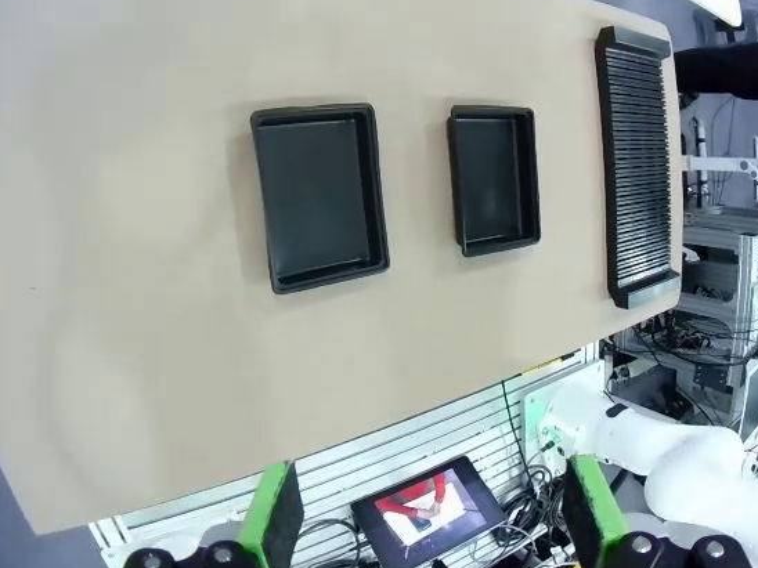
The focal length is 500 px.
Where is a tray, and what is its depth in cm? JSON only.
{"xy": [316, 151], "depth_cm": 51.6}
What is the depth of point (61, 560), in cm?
115.3
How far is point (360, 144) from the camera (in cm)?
53.6
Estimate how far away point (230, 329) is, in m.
0.51
